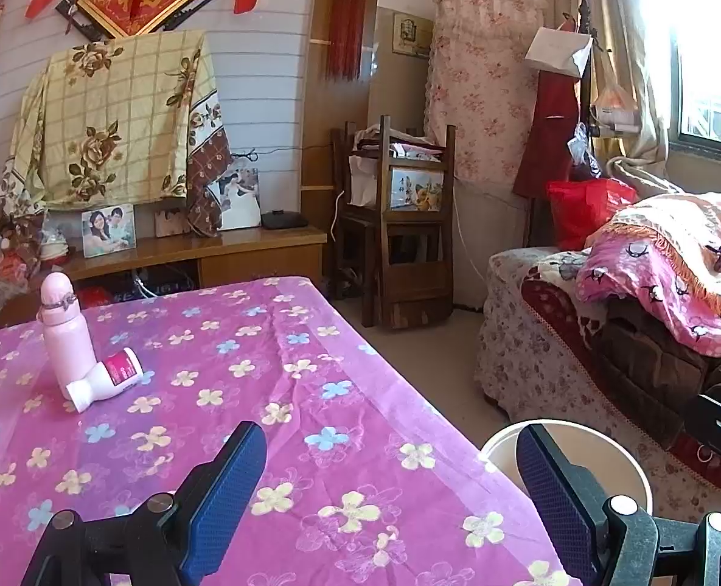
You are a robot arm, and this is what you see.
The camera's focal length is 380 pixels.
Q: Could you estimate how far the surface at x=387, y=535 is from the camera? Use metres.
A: 0.25 m.
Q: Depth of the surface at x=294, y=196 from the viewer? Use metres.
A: 1.81 m.
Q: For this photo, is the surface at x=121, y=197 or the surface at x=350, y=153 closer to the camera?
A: The surface at x=121, y=197.
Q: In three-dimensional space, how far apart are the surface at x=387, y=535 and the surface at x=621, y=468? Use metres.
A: 0.41 m.
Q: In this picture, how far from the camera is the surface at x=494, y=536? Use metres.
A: 0.25 m.
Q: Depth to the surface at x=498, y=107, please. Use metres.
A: 1.54 m.
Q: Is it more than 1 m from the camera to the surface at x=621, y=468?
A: Nope.
